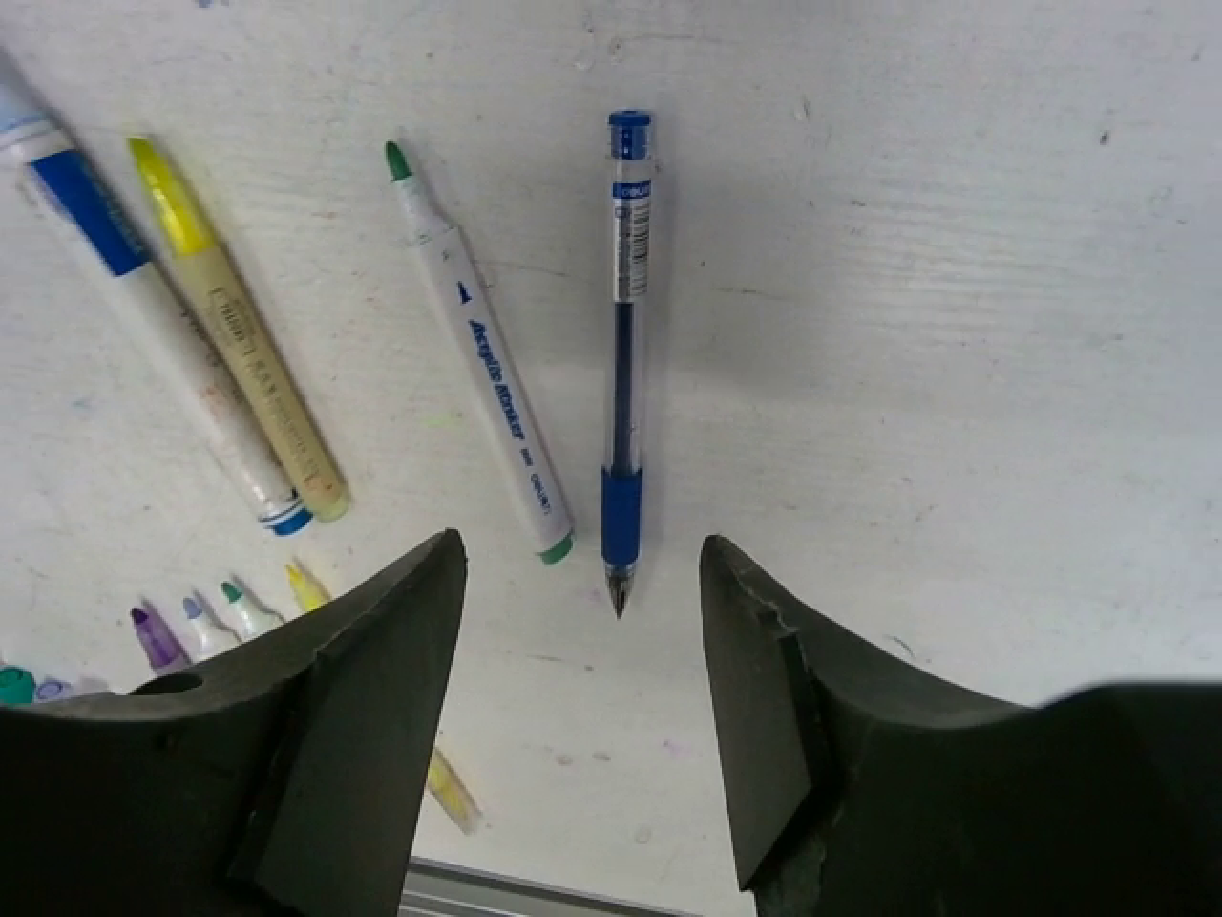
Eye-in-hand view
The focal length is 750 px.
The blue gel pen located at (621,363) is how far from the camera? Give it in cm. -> About 18 cm.
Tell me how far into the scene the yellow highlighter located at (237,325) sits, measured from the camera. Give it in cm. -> About 19 cm.
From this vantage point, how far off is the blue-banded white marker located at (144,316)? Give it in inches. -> About 7 in.
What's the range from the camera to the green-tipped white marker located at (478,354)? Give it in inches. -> About 7 in.
